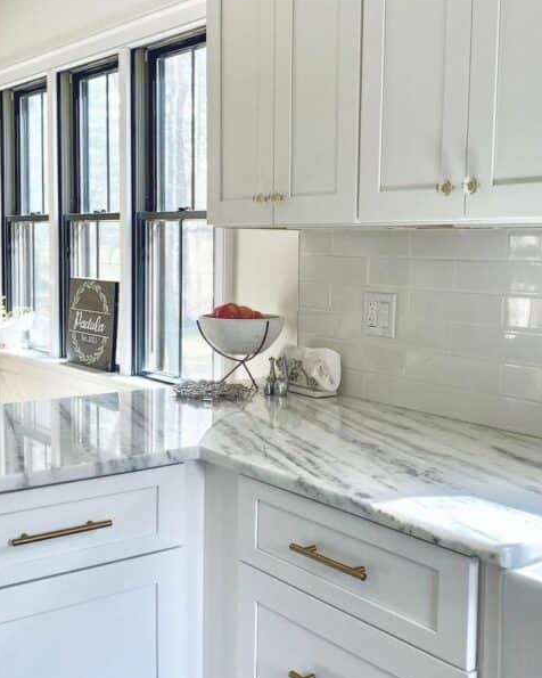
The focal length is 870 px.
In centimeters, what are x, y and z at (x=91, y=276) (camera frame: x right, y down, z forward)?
(-82, -29, 396)

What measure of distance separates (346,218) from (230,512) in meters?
0.66

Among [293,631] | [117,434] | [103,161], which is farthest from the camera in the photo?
[103,161]

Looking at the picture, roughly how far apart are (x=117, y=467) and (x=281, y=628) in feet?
1.41

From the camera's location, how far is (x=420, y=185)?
168 cm

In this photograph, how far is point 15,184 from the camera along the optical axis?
4585mm

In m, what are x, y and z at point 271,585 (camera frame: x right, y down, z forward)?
(0.00, 0.46, 1.64)

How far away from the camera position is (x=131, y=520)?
1.73 m

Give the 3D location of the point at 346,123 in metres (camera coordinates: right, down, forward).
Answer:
(0.16, -0.46, 1.84)

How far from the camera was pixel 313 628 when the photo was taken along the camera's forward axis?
153 cm

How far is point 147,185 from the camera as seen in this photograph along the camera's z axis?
11.4ft

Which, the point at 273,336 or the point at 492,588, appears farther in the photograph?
the point at 273,336

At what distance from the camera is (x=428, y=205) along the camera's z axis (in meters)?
1.66

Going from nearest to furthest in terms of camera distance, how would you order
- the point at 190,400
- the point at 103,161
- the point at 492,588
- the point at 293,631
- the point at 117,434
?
the point at 492,588 → the point at 293,631 → the point at 117,434 → the point at 190,400 → the point at 103,161

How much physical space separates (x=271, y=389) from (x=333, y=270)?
0.37 meters

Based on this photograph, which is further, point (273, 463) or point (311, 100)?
point (311, 100)

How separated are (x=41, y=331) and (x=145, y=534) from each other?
2.86 metres

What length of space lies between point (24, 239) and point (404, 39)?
3240mm

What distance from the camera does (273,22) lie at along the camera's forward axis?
79.7 inches

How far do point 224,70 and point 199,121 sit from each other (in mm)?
1038

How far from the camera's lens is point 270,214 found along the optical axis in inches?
81.5

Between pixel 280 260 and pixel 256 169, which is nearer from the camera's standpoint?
pixel 256 169

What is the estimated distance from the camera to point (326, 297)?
241 centimetres
